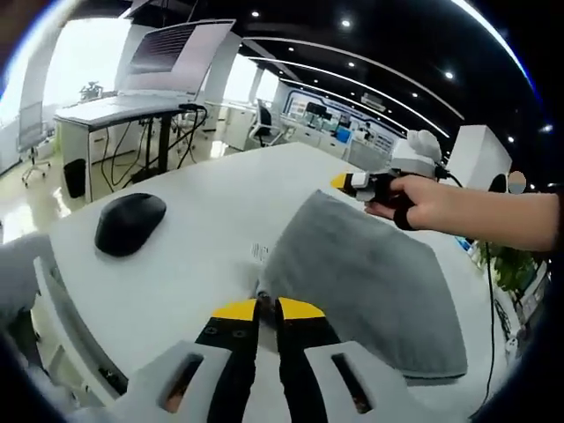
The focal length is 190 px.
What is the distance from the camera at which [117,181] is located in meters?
1.402

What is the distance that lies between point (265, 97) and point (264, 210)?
657.1 centimetres

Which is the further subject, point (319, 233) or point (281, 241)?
point (319, 233)

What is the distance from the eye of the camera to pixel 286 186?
15.65 inches

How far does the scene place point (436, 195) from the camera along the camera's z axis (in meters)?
0.146

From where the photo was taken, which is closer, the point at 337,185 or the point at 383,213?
the point at 383,213

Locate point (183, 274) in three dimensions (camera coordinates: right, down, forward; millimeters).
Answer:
(-85, 55, 151)

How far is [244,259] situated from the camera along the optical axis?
19.3 cm

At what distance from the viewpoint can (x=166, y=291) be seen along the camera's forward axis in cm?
13.0

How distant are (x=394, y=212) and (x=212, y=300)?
0.809 feet

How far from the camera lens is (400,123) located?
4920 mm

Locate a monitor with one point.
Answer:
[175,53]

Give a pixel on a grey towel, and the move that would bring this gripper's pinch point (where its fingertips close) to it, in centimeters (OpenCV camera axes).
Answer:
(371, 282), offset (13.0, 4.0, 9.2)

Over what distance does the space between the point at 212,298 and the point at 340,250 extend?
18.3cm

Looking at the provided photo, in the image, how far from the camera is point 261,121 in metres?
2.172

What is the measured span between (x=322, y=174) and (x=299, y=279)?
46.6 cm

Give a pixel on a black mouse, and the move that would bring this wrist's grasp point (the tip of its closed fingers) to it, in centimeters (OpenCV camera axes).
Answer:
(130, 222), offset (-14.6, -4.3, 2.4)

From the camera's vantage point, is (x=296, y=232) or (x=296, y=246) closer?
(x=296, y=246)

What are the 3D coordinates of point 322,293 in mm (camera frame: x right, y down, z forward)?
(48, 82, 178)

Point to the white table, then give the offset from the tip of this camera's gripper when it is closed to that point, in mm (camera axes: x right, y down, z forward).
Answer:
(203,194), offset (-110, -82, 147)

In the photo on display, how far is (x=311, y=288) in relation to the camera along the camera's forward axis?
0.181 metres
